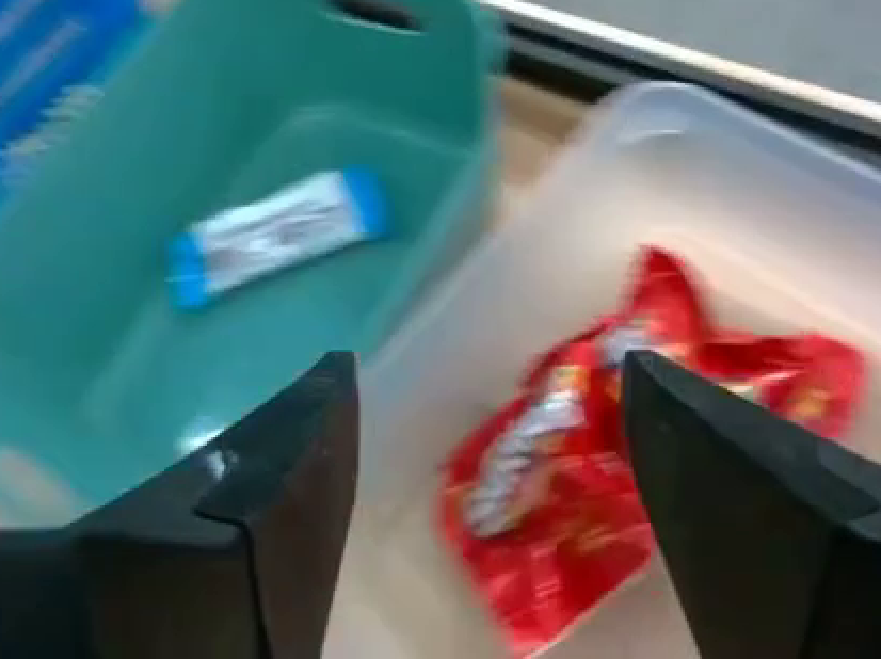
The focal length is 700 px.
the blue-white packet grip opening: 1.1 inches
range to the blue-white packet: 11.0 inches
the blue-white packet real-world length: 3.7 inches
